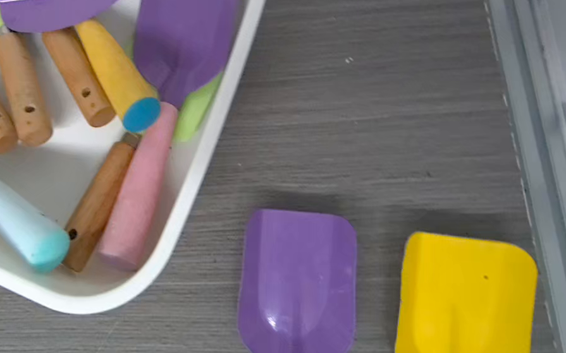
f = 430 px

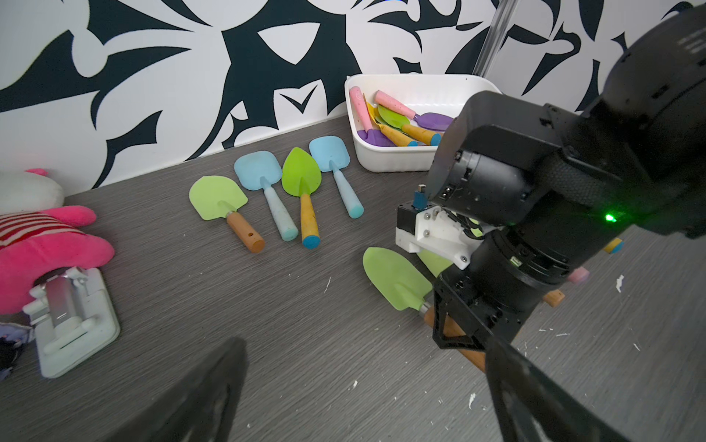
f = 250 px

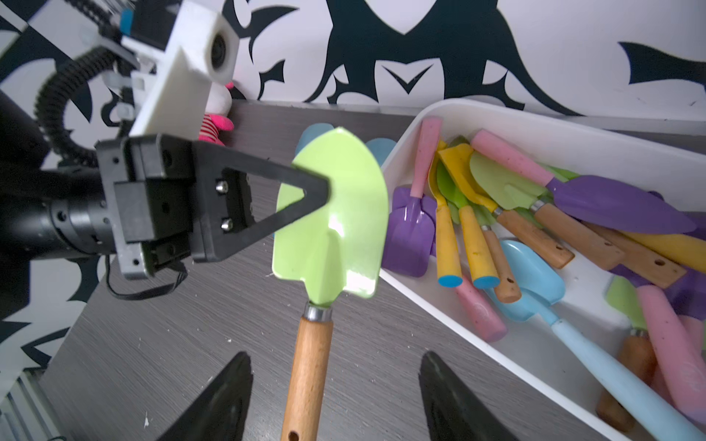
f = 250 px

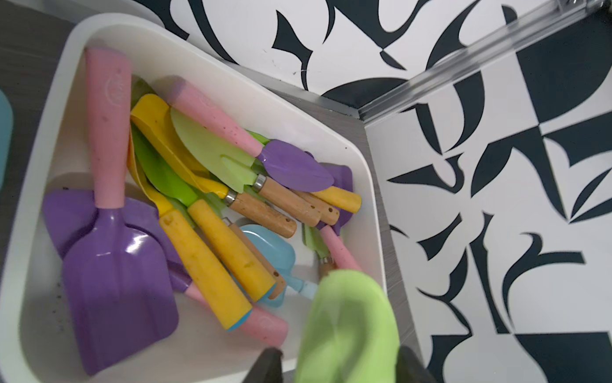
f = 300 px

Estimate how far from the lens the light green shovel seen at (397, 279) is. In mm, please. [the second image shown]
331
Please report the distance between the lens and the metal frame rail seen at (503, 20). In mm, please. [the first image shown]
351
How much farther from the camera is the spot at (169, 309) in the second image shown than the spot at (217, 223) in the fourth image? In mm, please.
49
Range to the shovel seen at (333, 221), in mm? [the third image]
157
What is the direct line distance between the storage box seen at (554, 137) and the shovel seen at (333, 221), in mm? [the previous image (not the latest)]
308
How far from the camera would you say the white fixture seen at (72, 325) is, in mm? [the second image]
271
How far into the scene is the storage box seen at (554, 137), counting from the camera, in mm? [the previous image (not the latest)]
293
